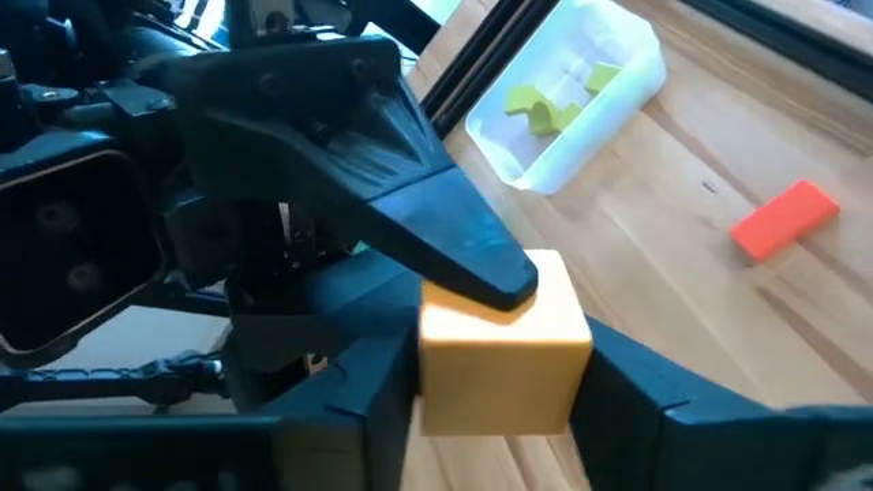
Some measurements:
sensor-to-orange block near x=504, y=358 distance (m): 0.08
